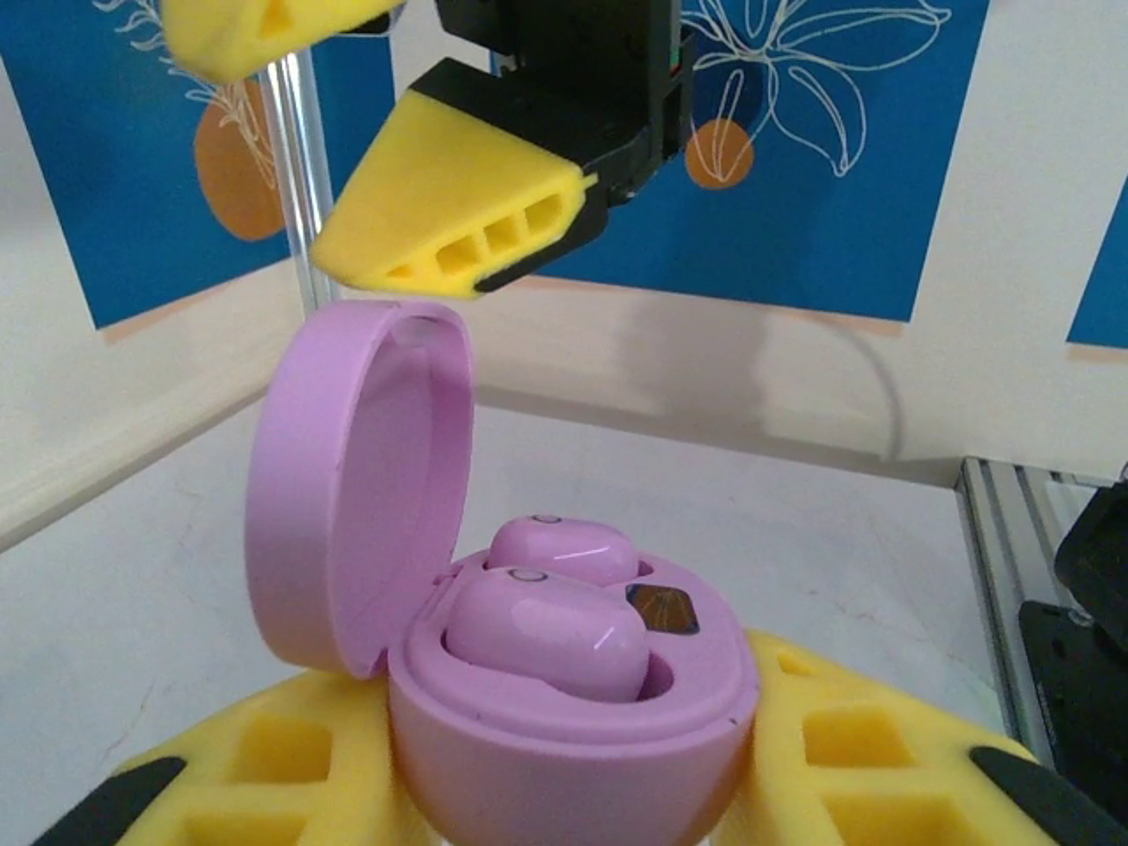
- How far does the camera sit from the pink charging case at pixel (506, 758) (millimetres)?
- 56 millimetres
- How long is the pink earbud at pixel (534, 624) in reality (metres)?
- 0.020 metres
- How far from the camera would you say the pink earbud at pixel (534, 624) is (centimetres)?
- 6.5 centimetres
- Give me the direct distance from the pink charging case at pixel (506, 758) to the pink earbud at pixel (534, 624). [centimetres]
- 1.2 centimetres
